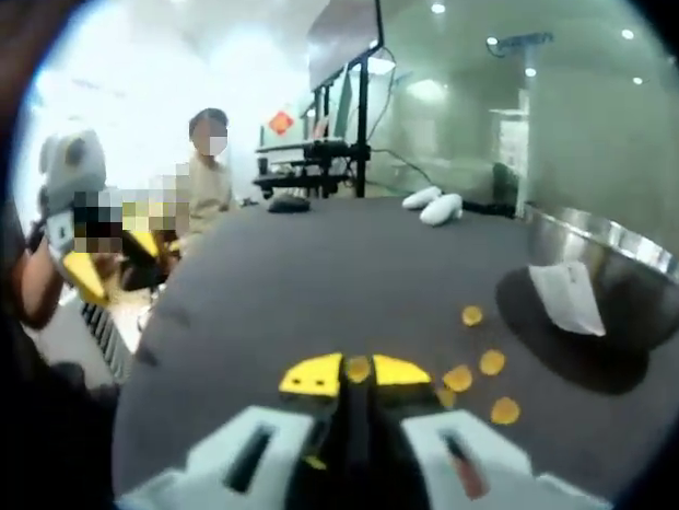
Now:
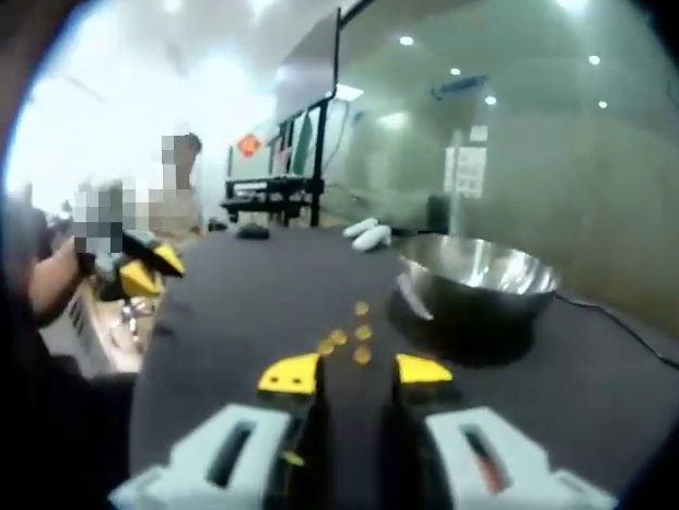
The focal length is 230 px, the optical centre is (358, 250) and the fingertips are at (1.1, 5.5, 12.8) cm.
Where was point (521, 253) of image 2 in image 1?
[645, 239]
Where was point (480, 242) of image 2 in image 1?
[605, 220]
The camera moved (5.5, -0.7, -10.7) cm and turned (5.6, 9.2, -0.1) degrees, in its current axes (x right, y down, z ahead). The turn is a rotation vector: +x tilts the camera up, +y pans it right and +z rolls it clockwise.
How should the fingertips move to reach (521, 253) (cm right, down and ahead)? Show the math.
In image 1: (645, 239)
Lens distortion: too large to triangulate
Estimated depth ≈ 25.9 cm
Right of the camera ≈ 22.4 cm
Down from the camera ≈ 0.4 cm
From the fingertips = (right, down, depth) − fingertips = (22.4, 0.4, 25.9) − (1.1, 5.5, 12.8) = (21.3, -5.1, 13.1) cm
Between the fingers? no
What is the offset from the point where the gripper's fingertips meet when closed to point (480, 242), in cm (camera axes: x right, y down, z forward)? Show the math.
In image 1: (605, 220)
Lens distortion: too large to triangulate
Estimated depth ≈ 30.4 cm
Right of the camera ≈ 18.0 cm
Down from the camera ≈ -1.2 cm
From the fingertips = (right, down, depth) − fingertips = (18.0, -1.2, 30.4) − (1.1, 5.5, 12.8) = (16.9, -6.7, 17.6) cm
Between the fingers? no
